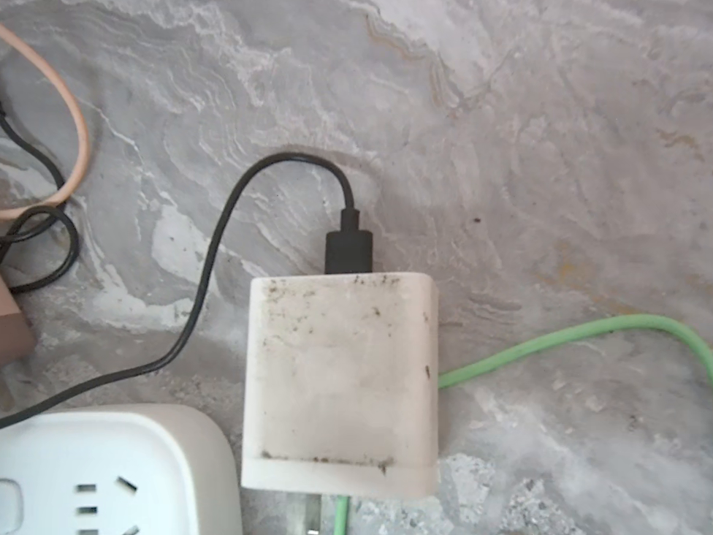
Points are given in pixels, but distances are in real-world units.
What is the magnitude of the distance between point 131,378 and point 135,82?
0.11m

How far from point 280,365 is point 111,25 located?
0.15m

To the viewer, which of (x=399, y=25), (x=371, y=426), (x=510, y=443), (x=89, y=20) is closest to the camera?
(x=371, y=426)

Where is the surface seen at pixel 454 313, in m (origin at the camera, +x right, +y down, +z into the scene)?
(0.032, 0.015, 0.159)

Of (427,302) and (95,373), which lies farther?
(95,373)

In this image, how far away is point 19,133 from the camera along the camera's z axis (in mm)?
211

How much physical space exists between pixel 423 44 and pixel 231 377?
0.417 feet

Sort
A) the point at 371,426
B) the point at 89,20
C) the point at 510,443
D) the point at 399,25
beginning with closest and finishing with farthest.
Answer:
the point at 371,426 → the point at 510,443 → the point at 399,25 → the point at 89,20

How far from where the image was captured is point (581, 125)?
0.16 metres

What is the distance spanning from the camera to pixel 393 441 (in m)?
0.12

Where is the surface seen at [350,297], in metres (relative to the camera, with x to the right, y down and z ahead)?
(-0.002, 0.008, 0.134)

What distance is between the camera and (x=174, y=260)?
186 millimetres

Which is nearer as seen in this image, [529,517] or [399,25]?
[529,517]

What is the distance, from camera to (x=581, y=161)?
158 mm

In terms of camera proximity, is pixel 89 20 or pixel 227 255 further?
pixel 89 20

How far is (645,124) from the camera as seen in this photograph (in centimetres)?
15.5

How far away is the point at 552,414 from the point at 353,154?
10.5 centimetres

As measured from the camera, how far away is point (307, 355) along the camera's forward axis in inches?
5.27

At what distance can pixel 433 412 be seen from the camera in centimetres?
12.9

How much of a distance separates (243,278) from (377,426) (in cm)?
7.9

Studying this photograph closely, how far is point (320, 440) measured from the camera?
128mm

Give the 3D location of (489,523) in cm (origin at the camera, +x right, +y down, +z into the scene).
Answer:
(4.2, 7.6, 14.6)

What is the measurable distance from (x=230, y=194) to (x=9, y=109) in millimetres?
106
